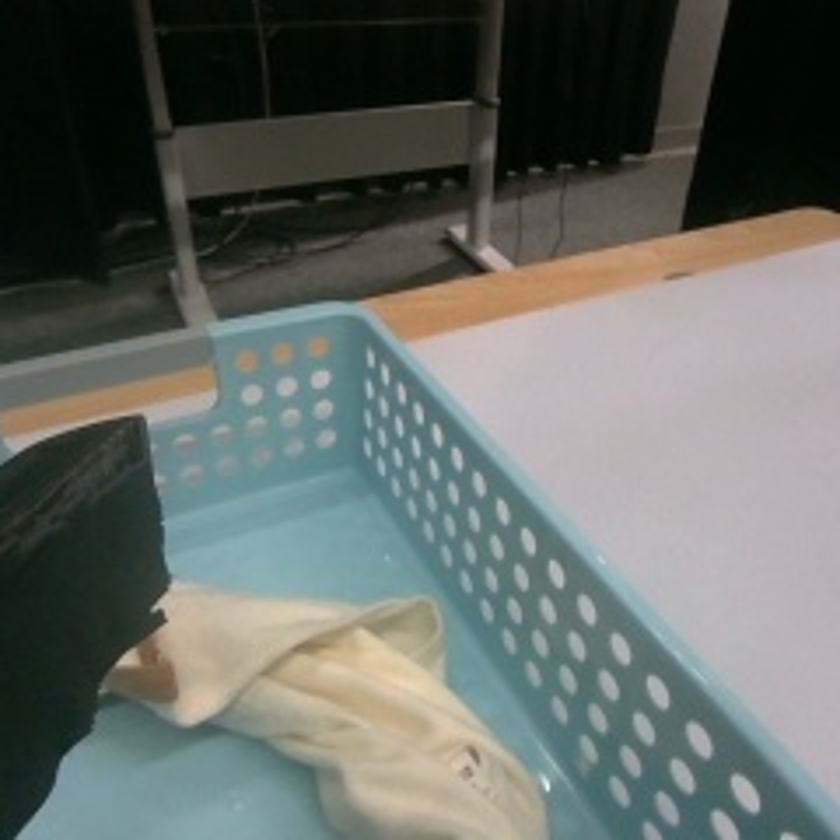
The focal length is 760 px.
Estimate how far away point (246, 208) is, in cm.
224.5
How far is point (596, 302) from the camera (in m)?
0.519
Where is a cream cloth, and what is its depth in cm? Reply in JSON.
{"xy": [309, 673], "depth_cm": 24.0}
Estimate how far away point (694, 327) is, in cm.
49.7
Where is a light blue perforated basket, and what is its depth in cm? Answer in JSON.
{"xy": [341, 491], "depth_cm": 35.0}
